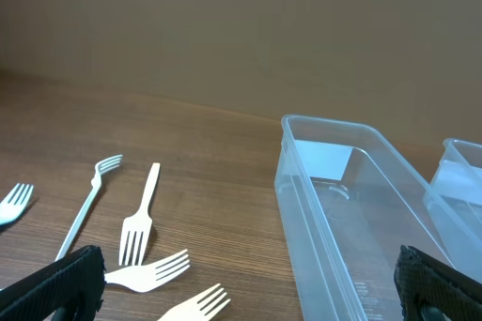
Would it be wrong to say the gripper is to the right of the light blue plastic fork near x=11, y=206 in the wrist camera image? No.
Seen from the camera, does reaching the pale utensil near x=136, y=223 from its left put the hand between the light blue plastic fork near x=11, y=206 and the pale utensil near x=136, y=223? Yes.
